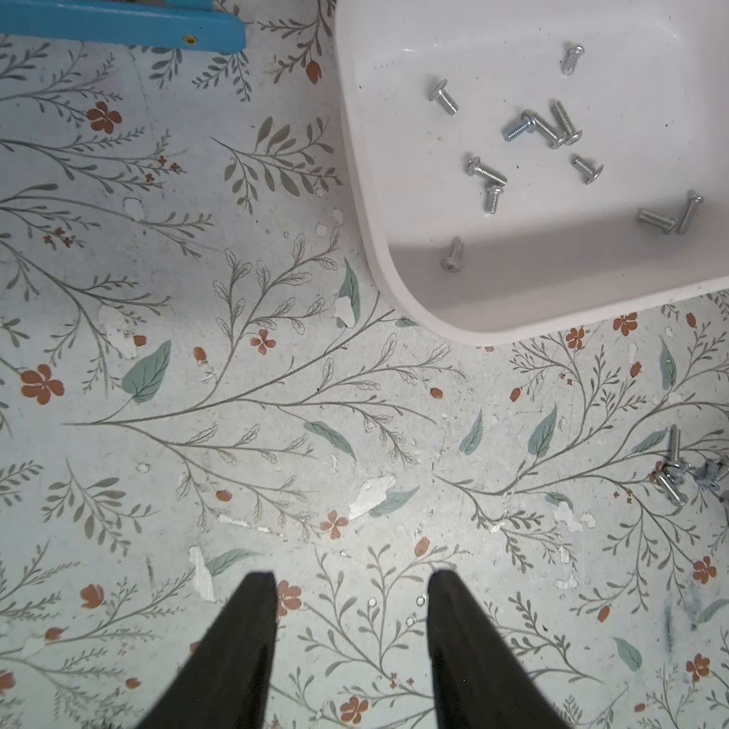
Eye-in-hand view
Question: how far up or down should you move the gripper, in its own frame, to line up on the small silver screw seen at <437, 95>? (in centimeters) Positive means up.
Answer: 10.9

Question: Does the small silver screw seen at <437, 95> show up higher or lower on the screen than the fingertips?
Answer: higher

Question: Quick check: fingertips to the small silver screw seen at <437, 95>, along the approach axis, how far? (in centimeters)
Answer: 19.6

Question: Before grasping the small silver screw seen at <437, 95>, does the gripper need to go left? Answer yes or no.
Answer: no

